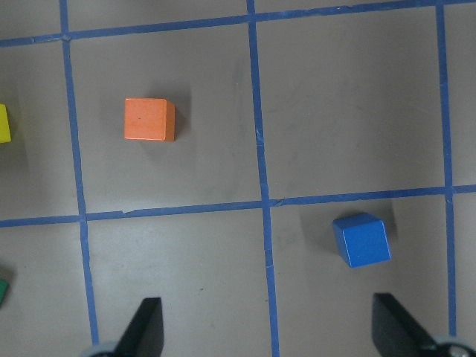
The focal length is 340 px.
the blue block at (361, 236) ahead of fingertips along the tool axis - 10in.
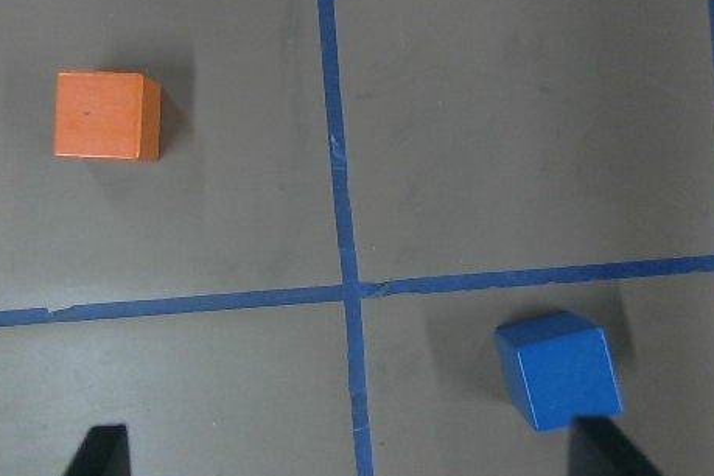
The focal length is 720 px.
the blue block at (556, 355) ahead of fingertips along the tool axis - 9in.
